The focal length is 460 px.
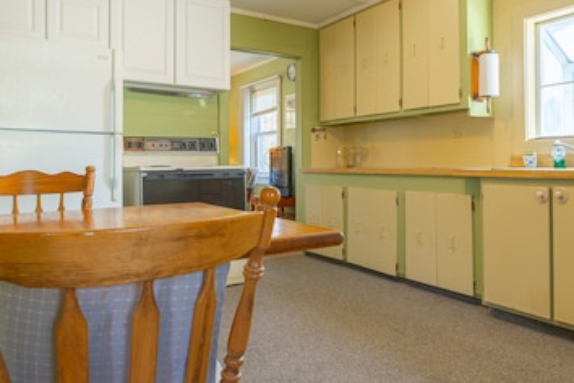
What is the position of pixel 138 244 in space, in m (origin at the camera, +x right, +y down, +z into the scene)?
(-0.19, 0.07, 0.67)

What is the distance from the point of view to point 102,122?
3199 millimetres

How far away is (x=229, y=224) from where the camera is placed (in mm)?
743

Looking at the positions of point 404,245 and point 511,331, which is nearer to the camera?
point 511,331

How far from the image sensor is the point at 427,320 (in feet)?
8.63

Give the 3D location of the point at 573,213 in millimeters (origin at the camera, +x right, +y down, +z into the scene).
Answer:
(1426, 111, 2100)

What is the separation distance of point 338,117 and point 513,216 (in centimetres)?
252

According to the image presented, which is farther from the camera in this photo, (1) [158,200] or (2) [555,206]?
(1) [158,200]

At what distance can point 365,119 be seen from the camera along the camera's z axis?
4.29 metres

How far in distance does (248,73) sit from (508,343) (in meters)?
5.87

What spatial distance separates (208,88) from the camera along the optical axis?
161 inches

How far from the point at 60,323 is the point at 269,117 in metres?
6.29

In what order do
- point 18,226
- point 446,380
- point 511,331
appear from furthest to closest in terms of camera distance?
1. point 511,331
2. point 446,380
3. point 18,226

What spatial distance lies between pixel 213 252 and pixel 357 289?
278 centimetres

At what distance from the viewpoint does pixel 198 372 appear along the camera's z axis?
0.81m

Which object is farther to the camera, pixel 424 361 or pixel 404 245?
pixel 404 245

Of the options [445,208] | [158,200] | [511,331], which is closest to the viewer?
[511,331]

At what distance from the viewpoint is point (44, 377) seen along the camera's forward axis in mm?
801

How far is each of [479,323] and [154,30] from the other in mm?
3210

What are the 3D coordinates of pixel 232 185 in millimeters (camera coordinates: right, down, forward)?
(-402, -56, 3782)

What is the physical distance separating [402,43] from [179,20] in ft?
6.13

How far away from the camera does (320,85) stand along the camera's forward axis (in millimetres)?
4911

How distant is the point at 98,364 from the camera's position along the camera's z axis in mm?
790
